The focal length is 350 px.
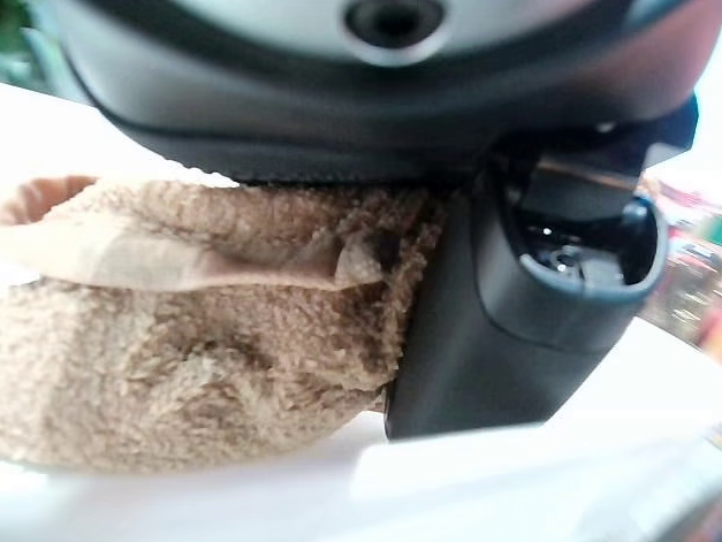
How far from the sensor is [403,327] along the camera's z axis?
75 mm

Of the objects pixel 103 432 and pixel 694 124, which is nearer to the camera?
pixel 694 124

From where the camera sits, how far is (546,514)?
10.6cm

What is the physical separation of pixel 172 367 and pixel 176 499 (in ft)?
0.109

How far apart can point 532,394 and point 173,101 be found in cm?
7.8

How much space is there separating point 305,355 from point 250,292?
0.018m

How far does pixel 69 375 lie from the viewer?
0.258ft

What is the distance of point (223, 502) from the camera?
86mm

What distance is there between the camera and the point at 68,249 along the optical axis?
0.076m

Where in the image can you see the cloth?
(189, 318)

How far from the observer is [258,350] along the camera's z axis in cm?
8.0

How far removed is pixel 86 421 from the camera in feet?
0.263

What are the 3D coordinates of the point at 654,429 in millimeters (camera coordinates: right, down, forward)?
(126, 68, 140)

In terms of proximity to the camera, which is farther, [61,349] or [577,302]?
[61,349]

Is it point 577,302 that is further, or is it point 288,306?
point 288,306

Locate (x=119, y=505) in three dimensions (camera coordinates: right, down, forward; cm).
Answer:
(-5.6, 5.5, 8.2)

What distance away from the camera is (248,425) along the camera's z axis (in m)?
0.084

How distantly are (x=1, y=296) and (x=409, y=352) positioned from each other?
0.092m
